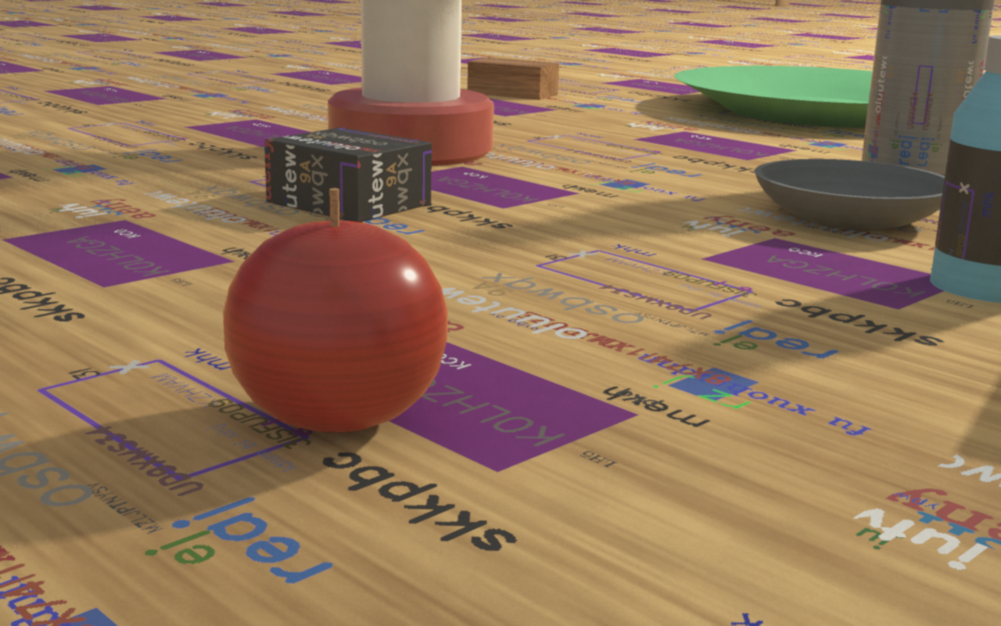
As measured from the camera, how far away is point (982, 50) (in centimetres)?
63.4

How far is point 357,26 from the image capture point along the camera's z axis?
163.5 cm

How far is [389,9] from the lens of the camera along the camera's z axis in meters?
0.70

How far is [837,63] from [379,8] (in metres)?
0.78

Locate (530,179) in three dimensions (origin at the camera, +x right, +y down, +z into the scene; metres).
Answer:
(0.017, -0.076, 0.678)

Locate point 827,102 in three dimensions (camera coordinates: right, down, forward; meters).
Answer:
(0.232, -0.149, 0.845)

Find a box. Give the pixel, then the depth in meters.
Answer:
(350, 167), 0.563 meters

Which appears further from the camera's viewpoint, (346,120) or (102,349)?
(346,120)

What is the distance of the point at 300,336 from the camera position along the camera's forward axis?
0.30 meters

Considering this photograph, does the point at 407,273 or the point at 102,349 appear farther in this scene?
the point at 102,349

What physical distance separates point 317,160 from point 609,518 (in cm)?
33.0

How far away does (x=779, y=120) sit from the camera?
0.90 meters

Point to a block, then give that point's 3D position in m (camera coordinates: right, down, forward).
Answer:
[513, 78], at (0.011, -0.195, 0.993)

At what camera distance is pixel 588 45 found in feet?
4.77

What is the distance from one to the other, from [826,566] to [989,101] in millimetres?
261

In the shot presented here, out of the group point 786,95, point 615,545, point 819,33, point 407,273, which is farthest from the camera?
point 819,33

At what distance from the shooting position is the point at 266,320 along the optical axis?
30.8cm

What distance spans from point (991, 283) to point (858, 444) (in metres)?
0.17

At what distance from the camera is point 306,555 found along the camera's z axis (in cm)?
27.0
